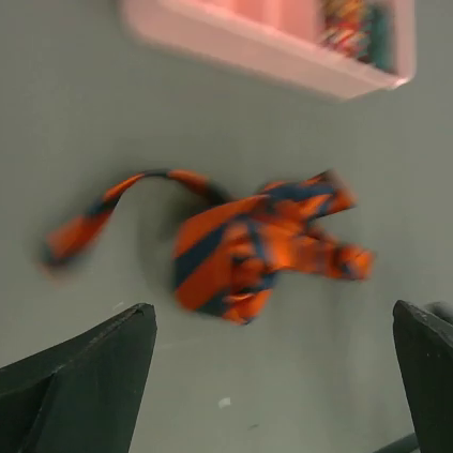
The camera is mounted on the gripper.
> how much distance between gripper fingers and the pink compartment tray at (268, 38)
A. 0.437 meters B. 0.296 meters
B. 0.296 meters
